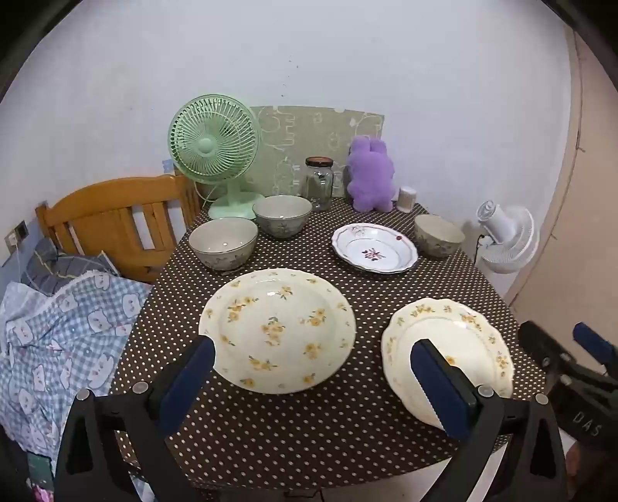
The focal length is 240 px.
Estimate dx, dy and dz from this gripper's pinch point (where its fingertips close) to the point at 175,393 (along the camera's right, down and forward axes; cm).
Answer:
(-4.9, 1.0, -6.4)

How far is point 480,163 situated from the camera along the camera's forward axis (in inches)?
27.21

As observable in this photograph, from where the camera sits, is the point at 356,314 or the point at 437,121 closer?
the point at 356,314

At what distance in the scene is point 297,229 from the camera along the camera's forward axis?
1.610ft

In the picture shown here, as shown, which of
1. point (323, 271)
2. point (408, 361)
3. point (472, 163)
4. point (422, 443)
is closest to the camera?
point (422, 443)

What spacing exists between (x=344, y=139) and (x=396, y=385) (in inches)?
25.60

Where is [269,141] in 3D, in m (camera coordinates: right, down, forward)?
(-0.122, -0.367, 0.609)

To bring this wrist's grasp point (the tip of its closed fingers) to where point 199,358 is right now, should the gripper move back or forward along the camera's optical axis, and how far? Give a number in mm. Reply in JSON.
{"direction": "back", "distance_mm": 41}

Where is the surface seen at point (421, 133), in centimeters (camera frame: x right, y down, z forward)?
(35.8, -44.0, 62.5)

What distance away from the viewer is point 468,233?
891 millimetres

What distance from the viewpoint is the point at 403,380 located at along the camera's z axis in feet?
0.850

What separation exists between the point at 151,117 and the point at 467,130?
105.0cm

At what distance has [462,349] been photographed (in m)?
0.307

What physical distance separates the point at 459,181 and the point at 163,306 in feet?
3.215

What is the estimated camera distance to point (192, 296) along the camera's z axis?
0.352m

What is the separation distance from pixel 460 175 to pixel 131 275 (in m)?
1.362

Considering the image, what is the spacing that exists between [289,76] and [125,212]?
685 millimetres

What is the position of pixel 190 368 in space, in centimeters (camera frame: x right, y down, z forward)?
(-4.9, 4.0, 8.0)

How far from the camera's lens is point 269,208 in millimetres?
527

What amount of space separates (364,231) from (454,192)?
1.740ft

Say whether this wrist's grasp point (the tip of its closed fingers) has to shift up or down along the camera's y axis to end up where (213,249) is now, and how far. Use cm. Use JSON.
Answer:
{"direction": "up", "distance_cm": 7.0}

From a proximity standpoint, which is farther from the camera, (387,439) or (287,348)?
(287,348)

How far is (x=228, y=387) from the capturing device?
0.797 ft

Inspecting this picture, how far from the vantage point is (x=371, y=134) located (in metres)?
0.624

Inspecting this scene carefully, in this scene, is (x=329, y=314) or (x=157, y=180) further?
(x=157, y=180)

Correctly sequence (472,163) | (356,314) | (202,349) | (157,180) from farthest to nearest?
1. (472,163)
2. (157,180)
3. (356,314)
4. (202,349)

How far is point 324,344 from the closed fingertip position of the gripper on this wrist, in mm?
173
